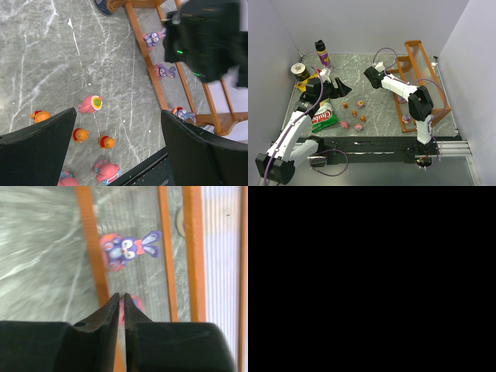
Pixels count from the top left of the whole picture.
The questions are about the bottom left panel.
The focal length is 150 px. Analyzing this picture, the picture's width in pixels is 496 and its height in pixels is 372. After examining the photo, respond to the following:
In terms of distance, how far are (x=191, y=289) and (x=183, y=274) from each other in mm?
270

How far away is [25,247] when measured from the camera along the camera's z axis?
19.4cm

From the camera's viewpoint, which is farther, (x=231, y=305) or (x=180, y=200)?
(x=180, y=200)

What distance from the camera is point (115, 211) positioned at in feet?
0.87

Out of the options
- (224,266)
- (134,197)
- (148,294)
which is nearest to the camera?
(224,266)

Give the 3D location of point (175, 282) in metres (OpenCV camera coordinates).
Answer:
(0.121, 0.011, 0.384)

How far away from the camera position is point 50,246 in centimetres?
21.0

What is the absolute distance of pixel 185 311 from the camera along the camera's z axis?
0.42 meters

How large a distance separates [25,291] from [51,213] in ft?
0.36

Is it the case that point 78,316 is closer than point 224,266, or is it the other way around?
point 224,266

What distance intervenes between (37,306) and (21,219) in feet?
0.37

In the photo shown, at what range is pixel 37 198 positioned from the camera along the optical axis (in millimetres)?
196

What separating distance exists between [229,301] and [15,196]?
0.31 metres

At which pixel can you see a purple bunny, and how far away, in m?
(127, 250), 0.230 m

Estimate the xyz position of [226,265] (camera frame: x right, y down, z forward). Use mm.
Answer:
(127, -16, 193)

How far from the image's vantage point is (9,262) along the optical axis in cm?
18.6

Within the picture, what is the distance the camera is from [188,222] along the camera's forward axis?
133mm

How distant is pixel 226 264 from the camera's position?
0.19 m
